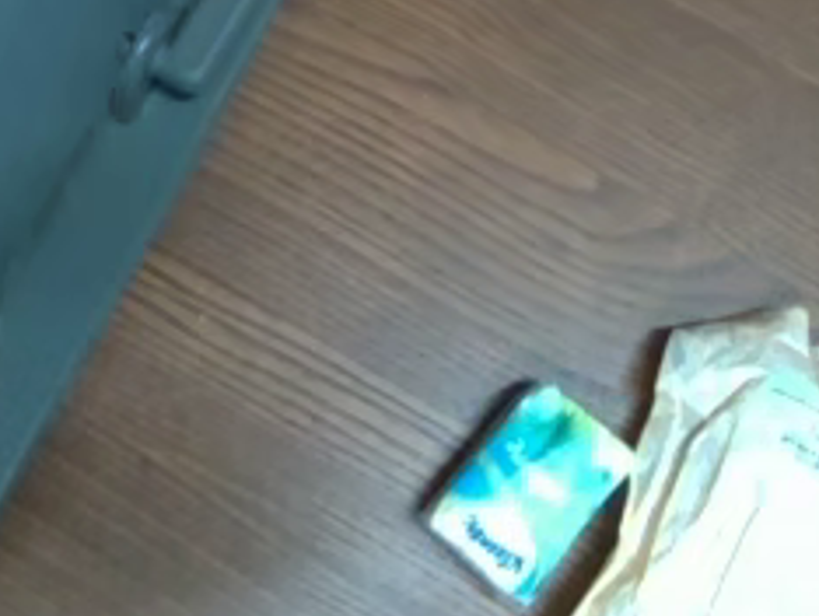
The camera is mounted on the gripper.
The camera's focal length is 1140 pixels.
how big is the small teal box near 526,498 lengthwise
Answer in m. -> Approximately 0.073 meters.
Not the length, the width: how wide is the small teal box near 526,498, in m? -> Approximately 0.051 meters.
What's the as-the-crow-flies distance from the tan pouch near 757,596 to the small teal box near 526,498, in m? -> Approximately 0.098 meters.
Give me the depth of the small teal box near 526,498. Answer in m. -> Approximately 0.437 meters.
